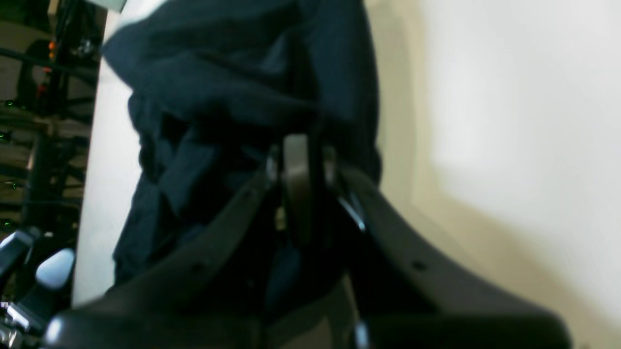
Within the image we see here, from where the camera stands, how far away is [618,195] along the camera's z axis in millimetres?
92

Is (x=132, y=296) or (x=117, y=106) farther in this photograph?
(x=117, y=106)

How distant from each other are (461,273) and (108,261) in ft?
1.651

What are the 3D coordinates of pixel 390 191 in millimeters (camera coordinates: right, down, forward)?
(44, 9, 146)

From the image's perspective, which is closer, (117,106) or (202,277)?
(202,277)

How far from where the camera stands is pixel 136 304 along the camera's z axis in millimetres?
47

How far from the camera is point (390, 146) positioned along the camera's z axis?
146mm

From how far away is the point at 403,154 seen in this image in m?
0.146

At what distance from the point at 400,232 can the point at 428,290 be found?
0.059 ft

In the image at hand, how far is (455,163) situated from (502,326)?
0.104 m

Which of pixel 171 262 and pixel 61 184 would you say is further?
pixel 61 184

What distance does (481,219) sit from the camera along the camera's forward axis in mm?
120

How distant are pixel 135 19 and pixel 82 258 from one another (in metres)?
0.473

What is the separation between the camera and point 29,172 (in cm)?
69.0

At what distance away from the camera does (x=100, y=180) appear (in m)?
0.494

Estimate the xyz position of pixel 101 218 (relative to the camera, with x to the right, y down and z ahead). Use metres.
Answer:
(-0.361, 0.075, 0.454)

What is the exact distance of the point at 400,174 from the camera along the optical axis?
0.145m

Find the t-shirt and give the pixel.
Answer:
[233, 72]
